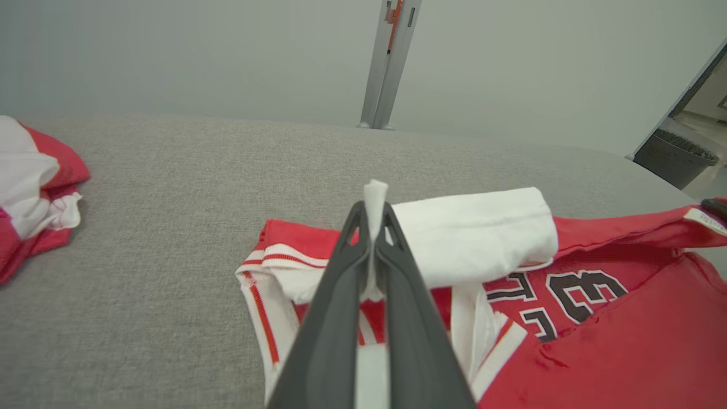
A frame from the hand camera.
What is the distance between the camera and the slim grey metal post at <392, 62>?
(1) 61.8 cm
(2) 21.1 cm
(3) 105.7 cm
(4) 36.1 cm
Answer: 1
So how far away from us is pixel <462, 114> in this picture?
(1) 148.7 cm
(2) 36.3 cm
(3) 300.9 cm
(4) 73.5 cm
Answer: 4
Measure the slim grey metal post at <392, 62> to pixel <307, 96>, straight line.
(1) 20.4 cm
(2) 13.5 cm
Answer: 1
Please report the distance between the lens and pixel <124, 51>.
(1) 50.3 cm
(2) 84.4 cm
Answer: 1
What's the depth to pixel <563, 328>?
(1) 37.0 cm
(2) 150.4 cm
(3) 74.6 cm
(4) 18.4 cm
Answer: 4
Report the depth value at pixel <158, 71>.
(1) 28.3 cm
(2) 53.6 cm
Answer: 2
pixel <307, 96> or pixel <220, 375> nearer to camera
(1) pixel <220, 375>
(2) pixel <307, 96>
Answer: 1
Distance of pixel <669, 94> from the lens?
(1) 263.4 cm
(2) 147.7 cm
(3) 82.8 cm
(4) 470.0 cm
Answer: 3
